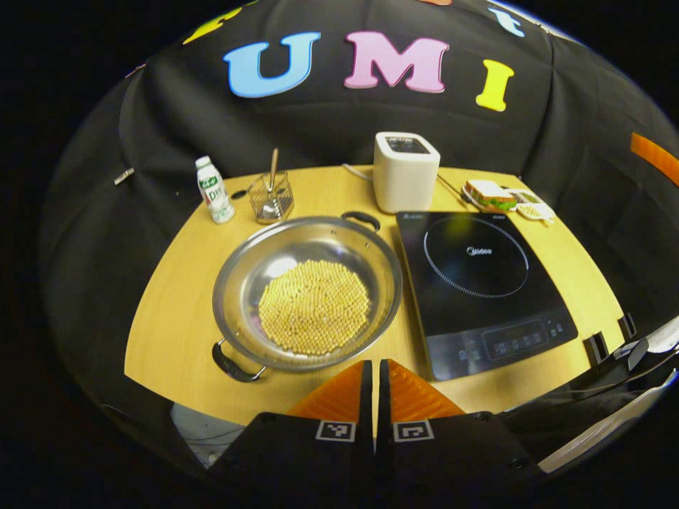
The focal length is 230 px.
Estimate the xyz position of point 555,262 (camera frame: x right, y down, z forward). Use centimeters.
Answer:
(47.3, 1.7, 33.7)

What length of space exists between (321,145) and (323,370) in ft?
2.618

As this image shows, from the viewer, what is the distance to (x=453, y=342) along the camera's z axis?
0.735ft

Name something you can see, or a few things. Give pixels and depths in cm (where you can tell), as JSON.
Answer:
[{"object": "wooden bench", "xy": [170, 310]}, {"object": "induction cooktop", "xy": [481, 290], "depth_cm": 27.0}]

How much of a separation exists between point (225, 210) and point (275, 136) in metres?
0.392

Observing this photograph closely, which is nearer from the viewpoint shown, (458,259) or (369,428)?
(369,428)

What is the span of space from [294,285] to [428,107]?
0.798 m

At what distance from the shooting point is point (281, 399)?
0.239 metres

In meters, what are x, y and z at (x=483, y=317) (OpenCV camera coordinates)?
(0.180, 0.093, 0.239)

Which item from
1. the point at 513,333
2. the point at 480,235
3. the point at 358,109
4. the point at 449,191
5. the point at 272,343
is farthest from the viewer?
the point at 358,109

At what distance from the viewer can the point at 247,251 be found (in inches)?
14.45

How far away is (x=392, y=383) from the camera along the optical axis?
10.1cm

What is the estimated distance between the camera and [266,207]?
1.650 ft

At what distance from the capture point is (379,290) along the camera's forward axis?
1.071ft

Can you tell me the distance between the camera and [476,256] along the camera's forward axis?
31.8 cm

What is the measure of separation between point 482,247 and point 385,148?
297 mm

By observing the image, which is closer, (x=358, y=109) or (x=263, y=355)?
(x=263, y=355)

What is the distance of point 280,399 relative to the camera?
0.239 metres
